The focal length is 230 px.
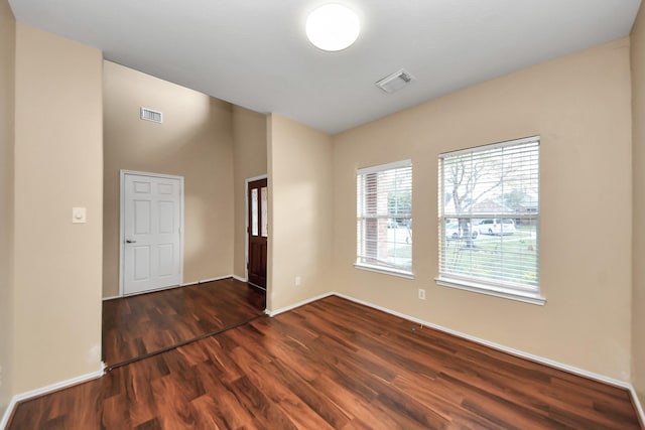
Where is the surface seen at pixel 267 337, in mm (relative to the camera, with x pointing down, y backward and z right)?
(1297, -2461, -579)

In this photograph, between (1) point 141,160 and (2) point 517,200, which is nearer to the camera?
(2) point 517,200

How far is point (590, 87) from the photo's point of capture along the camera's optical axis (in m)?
1.82

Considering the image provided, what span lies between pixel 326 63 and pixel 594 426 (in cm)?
312

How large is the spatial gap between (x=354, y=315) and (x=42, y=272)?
2.88 m

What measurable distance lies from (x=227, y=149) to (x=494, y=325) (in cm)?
509

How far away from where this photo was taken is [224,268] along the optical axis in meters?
4.79

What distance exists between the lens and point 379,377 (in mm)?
1866

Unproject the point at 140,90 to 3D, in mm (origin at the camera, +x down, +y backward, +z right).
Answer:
(-2100, -3920, -3056)

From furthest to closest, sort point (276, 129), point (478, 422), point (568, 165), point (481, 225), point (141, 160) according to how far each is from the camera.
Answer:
point (141, 160) → point (276, 129) → point (481, 225) → point (568, 165) → point (478, 422)

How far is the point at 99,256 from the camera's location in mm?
1876

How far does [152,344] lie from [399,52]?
11.5 ft

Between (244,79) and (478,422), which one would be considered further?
(244,79)

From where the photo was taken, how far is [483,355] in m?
2.11

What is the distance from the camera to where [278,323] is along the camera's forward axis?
279cm

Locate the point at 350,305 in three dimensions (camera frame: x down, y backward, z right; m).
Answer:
(1.29, -3.32, 0.39)

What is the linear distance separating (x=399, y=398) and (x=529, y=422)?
770 millimetres

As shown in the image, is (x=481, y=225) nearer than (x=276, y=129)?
Yes

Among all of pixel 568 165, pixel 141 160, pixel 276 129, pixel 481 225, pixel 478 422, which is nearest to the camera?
pixel 478 422

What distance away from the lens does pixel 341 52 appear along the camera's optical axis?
1.88 metres

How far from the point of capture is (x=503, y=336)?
218cm

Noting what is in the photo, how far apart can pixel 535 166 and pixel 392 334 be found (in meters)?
2.10

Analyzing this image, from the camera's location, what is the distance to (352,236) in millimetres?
3537
